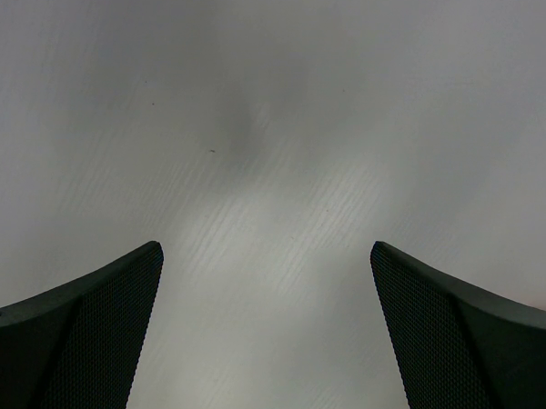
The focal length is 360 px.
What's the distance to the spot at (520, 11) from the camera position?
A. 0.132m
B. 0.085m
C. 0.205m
C
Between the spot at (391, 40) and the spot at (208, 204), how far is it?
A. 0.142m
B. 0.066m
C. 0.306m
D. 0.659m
A
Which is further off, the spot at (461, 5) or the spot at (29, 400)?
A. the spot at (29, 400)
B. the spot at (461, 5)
B
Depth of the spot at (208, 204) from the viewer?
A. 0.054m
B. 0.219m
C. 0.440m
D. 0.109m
B
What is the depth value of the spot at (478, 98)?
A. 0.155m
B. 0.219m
B
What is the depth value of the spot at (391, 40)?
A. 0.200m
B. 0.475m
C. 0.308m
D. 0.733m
A
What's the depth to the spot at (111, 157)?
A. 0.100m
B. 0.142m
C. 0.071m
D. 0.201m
D
